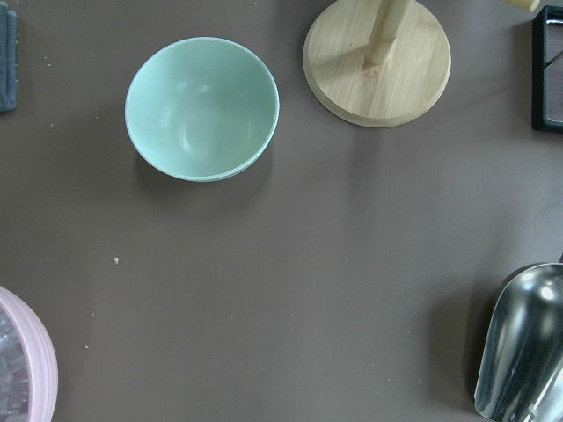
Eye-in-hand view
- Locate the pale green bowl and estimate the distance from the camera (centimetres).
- column 200, row 105, 40cm
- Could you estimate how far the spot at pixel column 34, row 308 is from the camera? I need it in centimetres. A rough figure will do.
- Roughly 38cm.
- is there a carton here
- Nope.
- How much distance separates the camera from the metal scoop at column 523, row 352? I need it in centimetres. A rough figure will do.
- Roughly 35cm.
